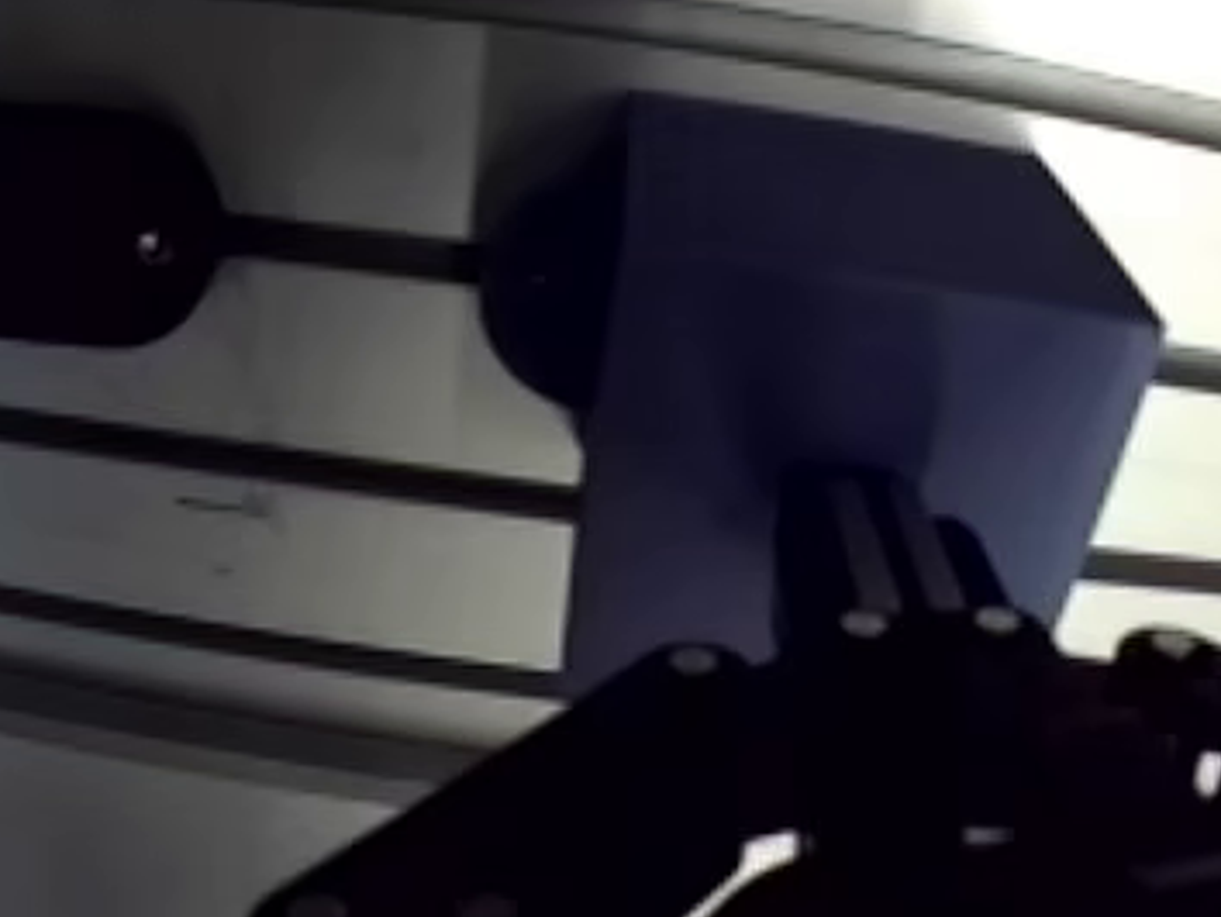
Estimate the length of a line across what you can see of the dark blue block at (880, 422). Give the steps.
Real size ≈ 7.4 cm
Endpoints: (598, 390), (1119, 450)
Apparent size = √((1119 − 598)² + (450 − 390)²) = 524 px
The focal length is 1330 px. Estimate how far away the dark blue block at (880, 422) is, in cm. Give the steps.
Depth = focal length × real size ÷ apparent size = 1330 × 7.4 ÷ 524 = 18.8 cm
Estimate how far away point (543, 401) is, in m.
0.257
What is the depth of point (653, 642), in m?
0.194
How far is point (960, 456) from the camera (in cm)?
18.0
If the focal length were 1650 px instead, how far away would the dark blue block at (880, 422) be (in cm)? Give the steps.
Depth = focal length × real size ÷ apparent size = 1650 × 7.4 ÷ 524 = 23.3 cm
